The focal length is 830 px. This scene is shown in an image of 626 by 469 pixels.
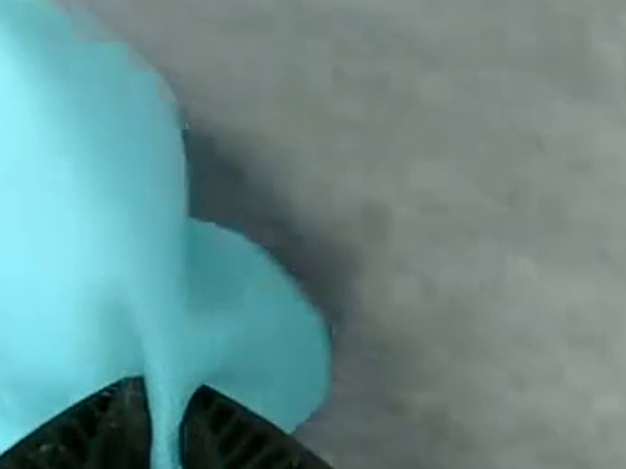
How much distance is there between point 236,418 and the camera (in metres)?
0.119

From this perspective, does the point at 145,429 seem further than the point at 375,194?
No

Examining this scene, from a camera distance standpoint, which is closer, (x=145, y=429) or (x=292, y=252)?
(x=145, y=429)

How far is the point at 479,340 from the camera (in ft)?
0.973

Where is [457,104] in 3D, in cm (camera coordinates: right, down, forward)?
(4.9, -4.4, 29.9)

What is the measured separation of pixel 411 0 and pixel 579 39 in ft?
0.192

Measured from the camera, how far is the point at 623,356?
30.3cm

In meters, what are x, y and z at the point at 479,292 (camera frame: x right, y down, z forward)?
(0.056, 0.020, 0.297)

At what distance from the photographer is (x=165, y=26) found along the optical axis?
28.7cm

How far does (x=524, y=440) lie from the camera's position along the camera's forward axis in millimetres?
298

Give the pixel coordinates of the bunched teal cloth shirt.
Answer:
(24, 239)

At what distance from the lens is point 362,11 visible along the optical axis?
0.296 metres

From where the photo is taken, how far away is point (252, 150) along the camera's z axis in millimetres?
289

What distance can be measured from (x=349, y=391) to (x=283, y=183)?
75mm

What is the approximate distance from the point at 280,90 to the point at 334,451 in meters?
0.126

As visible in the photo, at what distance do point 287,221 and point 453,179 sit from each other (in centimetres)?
5.9

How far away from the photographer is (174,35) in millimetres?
287
